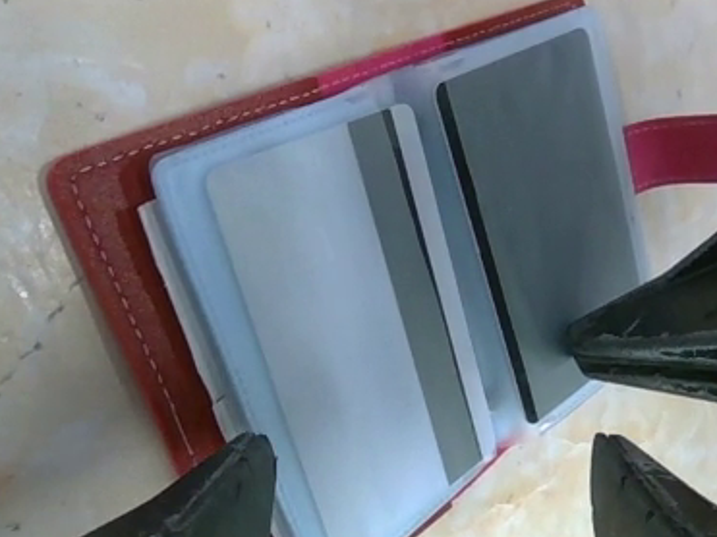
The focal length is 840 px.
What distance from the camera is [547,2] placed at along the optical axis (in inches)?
8.93

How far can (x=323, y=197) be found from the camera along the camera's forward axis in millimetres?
167

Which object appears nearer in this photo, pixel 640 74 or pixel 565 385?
pixel 565 385

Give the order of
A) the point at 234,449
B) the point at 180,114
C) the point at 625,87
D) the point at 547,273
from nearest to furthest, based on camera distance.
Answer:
the point at 234,449 → the point at 180,114 → the point at 547,273 → the point at 625,87

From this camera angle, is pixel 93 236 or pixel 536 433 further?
pixel 536 433

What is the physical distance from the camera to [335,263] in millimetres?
168

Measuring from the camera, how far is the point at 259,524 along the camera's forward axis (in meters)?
0.13

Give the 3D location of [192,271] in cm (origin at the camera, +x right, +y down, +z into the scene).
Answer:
(-2.9, 0.1, 14.9)

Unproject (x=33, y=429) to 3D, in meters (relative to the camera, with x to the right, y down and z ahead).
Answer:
(-0.053, 0.027, 0.141)

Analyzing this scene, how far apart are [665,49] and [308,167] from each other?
0.16 meters

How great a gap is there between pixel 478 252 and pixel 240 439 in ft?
0.25

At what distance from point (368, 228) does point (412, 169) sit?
0.057ft

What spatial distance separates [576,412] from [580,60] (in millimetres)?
100

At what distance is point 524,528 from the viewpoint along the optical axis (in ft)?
0.74

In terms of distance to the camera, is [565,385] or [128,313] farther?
[565,385]

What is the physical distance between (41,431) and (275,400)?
0.134ft

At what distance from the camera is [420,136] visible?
181 millimetres

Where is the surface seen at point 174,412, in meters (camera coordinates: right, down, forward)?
(-0.033, 0.026, 0.153)

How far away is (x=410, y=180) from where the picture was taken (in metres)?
0.18

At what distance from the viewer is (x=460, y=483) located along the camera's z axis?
0.19 meters

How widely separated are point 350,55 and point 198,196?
2.19 inches

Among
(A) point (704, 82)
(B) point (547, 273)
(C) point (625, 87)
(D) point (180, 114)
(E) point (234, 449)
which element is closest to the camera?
(E) point (234, 449)

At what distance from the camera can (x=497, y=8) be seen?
0.712ft
